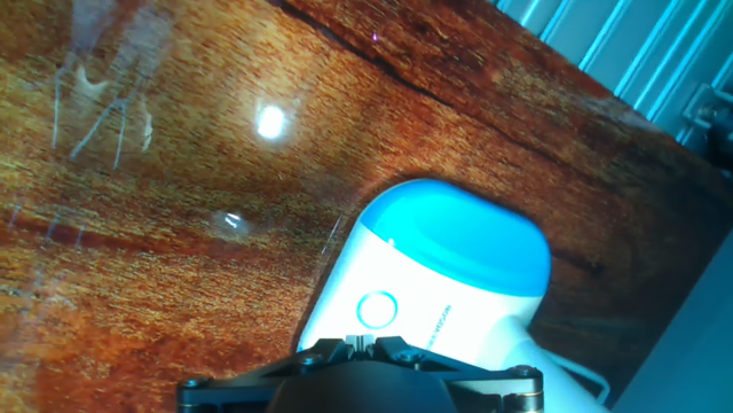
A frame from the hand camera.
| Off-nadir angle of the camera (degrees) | 28 |
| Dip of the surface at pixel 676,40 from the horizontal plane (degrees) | 7 |
